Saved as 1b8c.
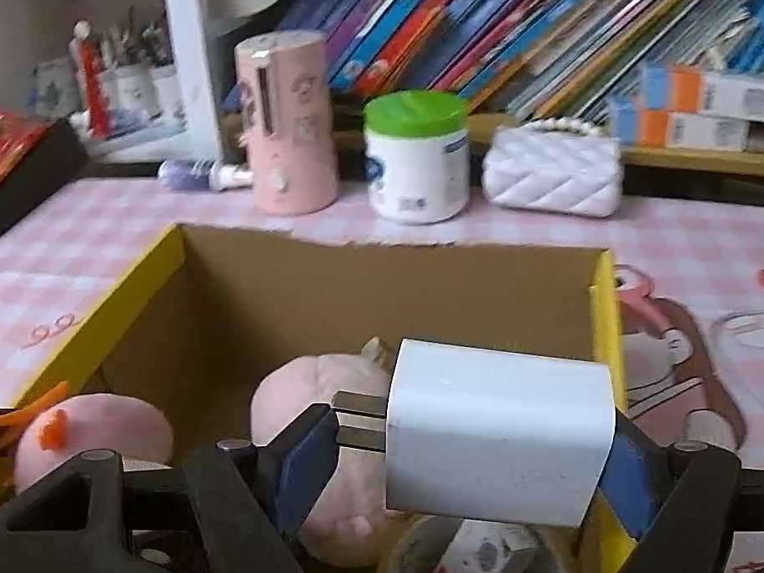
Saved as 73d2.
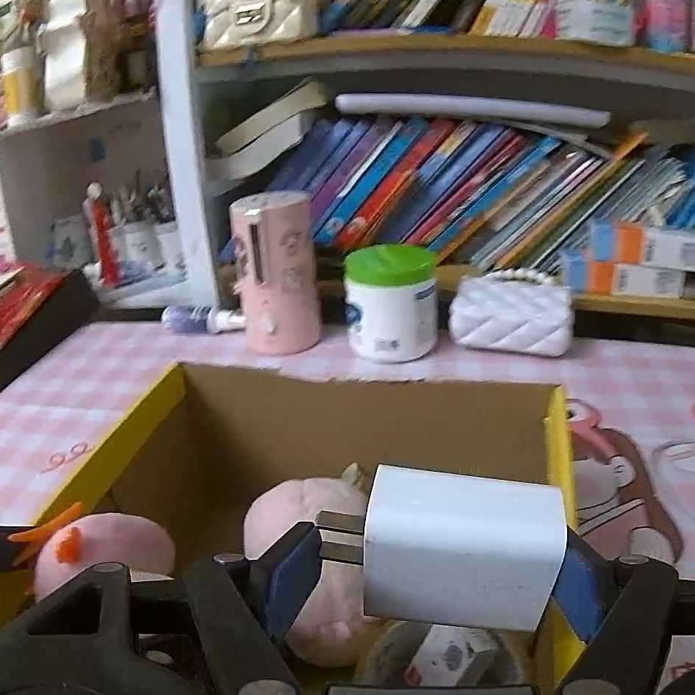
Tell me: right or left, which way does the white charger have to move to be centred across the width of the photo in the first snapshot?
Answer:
left
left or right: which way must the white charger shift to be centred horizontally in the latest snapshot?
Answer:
left
